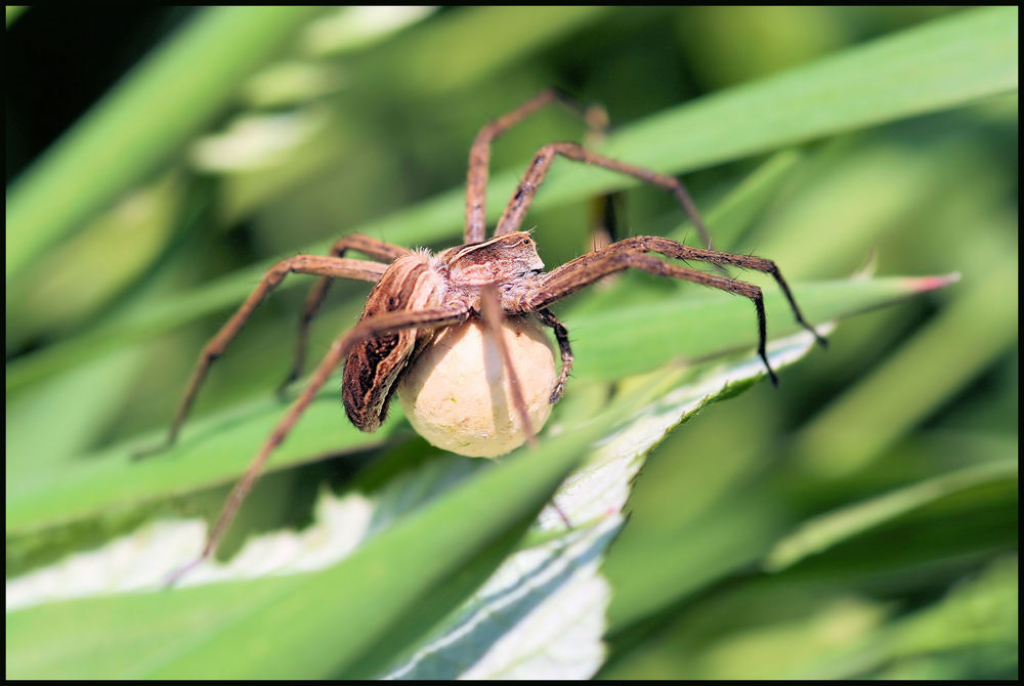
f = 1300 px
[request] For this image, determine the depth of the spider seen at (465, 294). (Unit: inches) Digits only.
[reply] 2.9
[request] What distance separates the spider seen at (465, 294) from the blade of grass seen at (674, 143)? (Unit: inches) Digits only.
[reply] 0.8
